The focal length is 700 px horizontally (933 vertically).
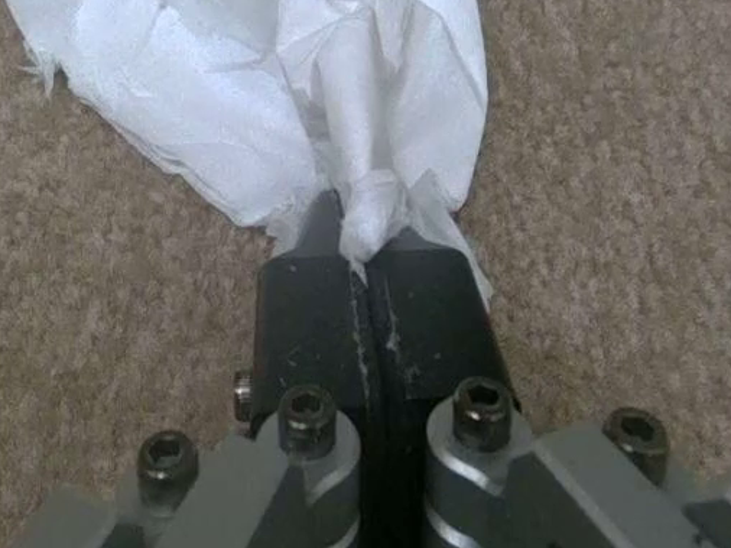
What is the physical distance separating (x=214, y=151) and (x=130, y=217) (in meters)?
0.025

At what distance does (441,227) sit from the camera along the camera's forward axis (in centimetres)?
14.1

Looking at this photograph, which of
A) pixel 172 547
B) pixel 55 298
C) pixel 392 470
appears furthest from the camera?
pixel 55 298

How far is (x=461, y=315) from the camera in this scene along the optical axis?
115mm

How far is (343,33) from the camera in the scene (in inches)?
5.62

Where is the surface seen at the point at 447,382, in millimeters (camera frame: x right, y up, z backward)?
(11, -12, -105)

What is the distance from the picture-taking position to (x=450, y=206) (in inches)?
6.11

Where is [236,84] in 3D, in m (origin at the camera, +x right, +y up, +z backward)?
(-0.027, 0.030, -0.143)

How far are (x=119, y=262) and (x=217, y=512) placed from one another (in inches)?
3.38

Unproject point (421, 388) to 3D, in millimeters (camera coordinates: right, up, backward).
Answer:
(8, -12, -104)

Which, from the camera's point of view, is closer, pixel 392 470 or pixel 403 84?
pixel 392 470

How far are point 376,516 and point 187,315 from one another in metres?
0.062

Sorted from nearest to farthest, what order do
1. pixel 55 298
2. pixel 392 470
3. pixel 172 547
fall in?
pixel 172 547
pixel 392 470
pixel 55 298

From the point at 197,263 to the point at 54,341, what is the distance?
33 mm

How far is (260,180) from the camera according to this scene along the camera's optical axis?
14.3cm

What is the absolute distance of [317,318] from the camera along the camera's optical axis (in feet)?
0.374

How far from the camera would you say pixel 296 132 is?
14.2 centimetres

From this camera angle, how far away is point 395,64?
0.493 ft

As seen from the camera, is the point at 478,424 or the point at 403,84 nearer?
the point at 478,424

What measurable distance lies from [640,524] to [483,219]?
9.6 centimetres

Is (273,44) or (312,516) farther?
(273,44)

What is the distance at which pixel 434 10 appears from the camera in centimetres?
15.8

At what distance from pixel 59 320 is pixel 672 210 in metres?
0.142
